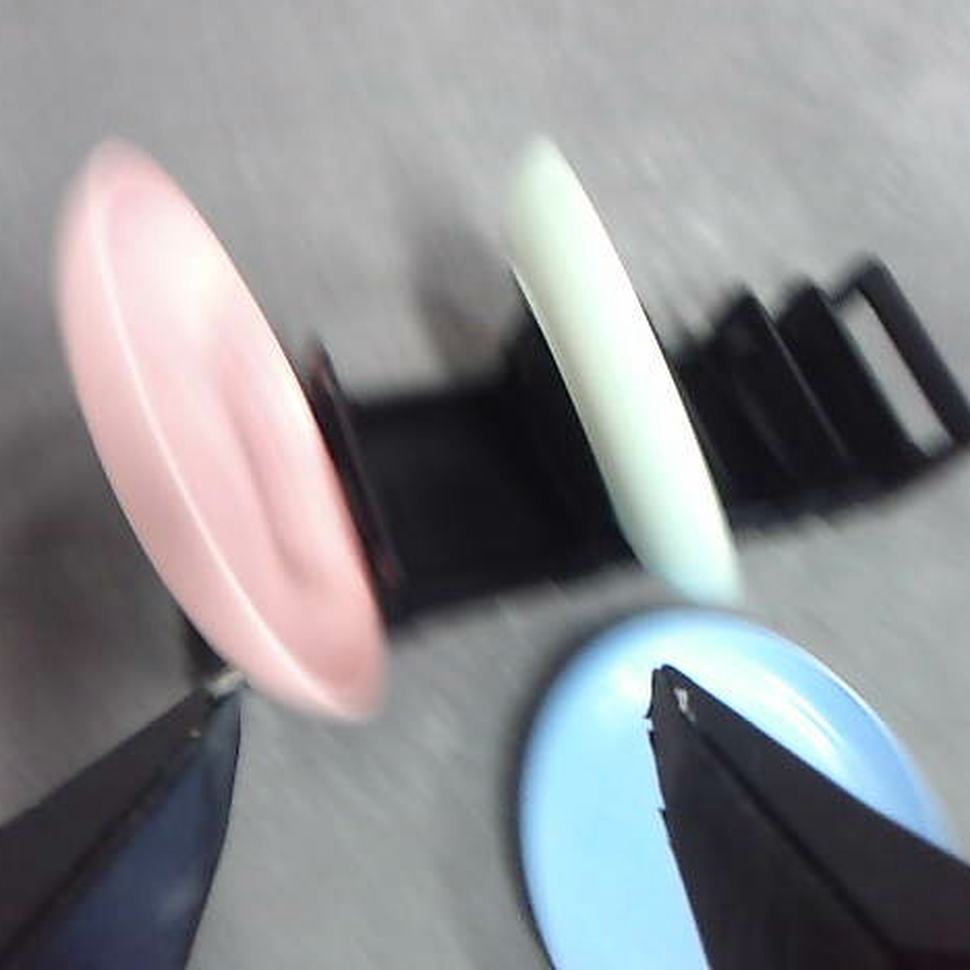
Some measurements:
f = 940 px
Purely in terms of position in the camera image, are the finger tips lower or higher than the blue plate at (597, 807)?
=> higher
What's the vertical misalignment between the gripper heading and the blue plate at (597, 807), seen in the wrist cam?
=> down by 20.9 cm
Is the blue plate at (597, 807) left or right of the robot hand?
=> right
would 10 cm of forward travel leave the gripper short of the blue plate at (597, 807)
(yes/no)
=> yes
